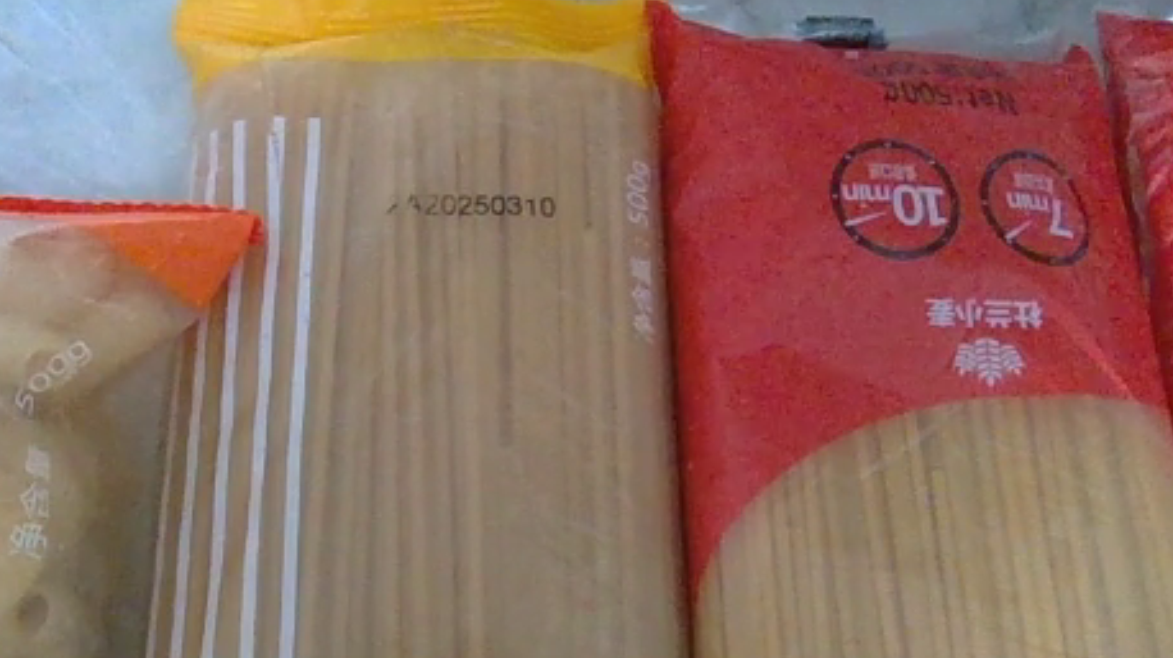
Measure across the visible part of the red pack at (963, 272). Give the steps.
Actual size ~ 8.0 cm
Edge pixels: (671, 293), (1136, 260)
Apparent size = sqrt((1136 - 671)**2 + (293 - 260)**2) = 466 px
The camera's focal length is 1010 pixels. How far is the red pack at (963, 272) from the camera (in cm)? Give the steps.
Depth = focal length * actual size / apparent size = 1010 * 8.0 / 466 = 17.3 cm
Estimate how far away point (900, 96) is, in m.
0.17
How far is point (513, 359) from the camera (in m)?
0.15
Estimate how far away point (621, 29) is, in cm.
17.5
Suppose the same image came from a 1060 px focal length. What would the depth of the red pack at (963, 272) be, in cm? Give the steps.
Depth = focal length * actual size / apparent size = 1060 * 8.0 / 466 = 18.2 cm
